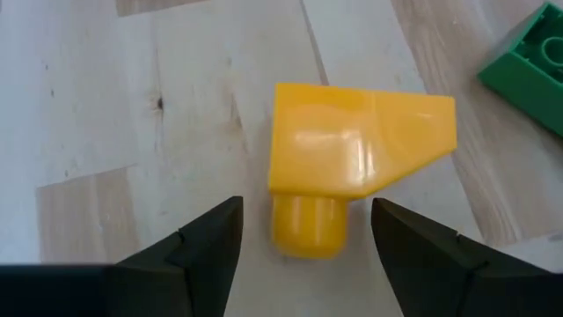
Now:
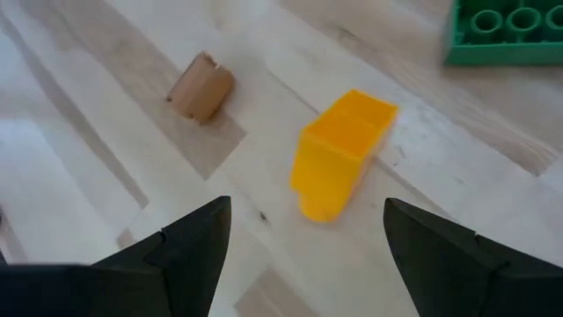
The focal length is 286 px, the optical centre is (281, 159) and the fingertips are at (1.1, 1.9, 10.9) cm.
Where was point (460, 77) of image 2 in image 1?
[480, 101]
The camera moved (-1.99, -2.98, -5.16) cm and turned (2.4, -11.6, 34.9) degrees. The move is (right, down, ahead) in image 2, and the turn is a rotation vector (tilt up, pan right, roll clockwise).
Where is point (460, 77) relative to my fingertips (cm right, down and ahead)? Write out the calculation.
Match in image 1: (480, 101)
Lens distortion: small
Corrected for the turn = (480, 101) rotated by (-2.4, 11.6, -34.9) degrees = (491, -32)
Disparity in y = -32 - 77 = -109 px
Pixels from centre = -32 - 159 = -191 px
Depth = (focal length * move down - pixels from centre * move ahead) / disparity = (286 * (-2.98) - (-191) * (-5.16)) / (-109) = (-852.28 - 985.56) / (-109) = -1837.84 / (-109) = 16.9 cm
Right of the camera = (x - centre x) * depth / focal length = (460 - 281) * 16.9 / 286 = 10.6 cm
Down from the camera = (y - centre y) * depth / focal length = (77 - 159) * 16.9 / 286 = -4.8 cm
From the fingertips = (right, down, depth) - fingertips = (10.6, -4.8, 16.9) - (1.1, 1.9, 10.9) = (9.5, -6.7, 6.0) cm
Would closing now pinch that exact spot? no
